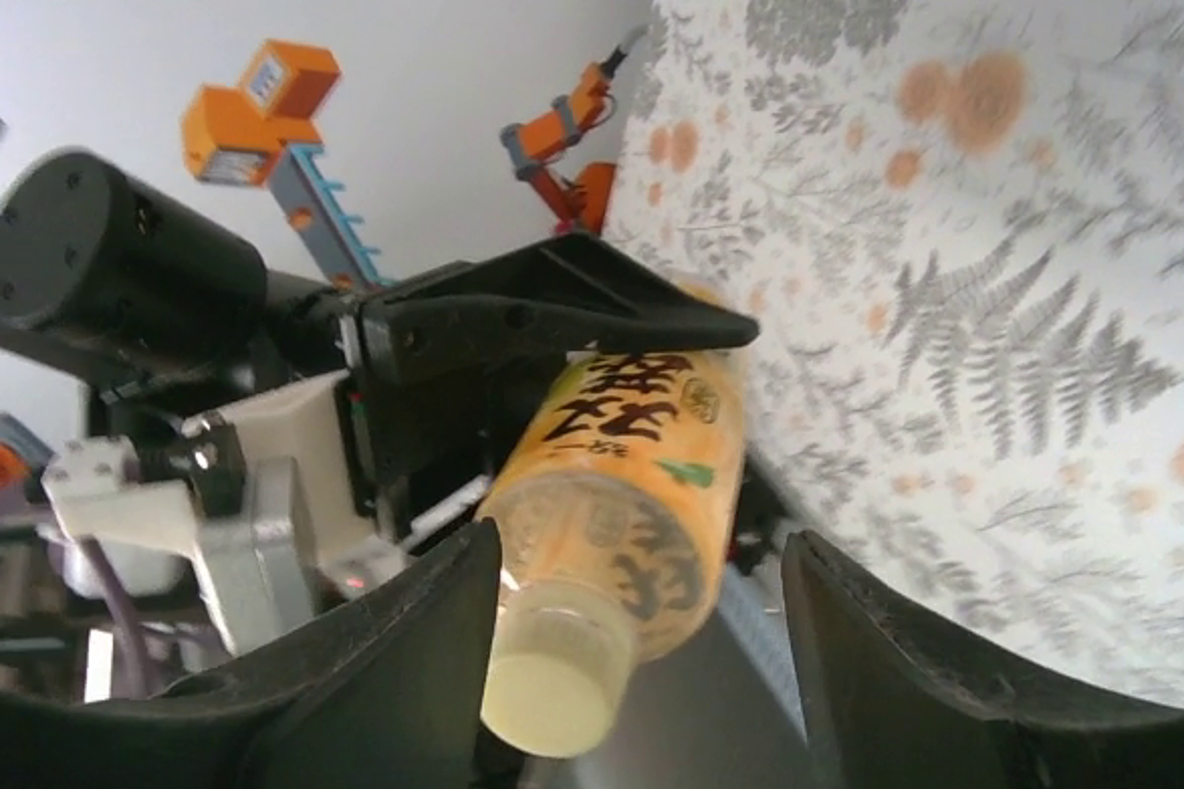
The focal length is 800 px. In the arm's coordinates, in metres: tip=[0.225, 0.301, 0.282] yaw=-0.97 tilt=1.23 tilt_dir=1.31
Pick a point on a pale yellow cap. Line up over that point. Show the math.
Pale yellow cap: at (549, 695)
Going straight down, the gripper lands: right of the picture
Gap right in the picture ≈ -0.011 m
Gap up in the picture ≈ -0.031 m
Picture right, in the arm's axes = (cos(yaw), sin(yaw)) = (cos(-0.97), sin(-0.97)) = (0.565, -0.825)
Picture up, in the arm's axes = (-sin(yaw), cos(yaw)) = (0.825, 0.565)
Move = gap right · picture right + gap up · picture up = -0.011 · (0.565, -0.825) + (-0.031) · (0.825, 0.565) = (-0.032, -0.008) m
Target = tip + move = (0.225, 0.301) + (-0.032, -0.008) = (0.193, 0.293) m
Length of the move = √((-0.032)² + (-0.008)²) = 0.033 m
Lined up already (within 0.02 m)? 0.033 ≥ 0.02, so no
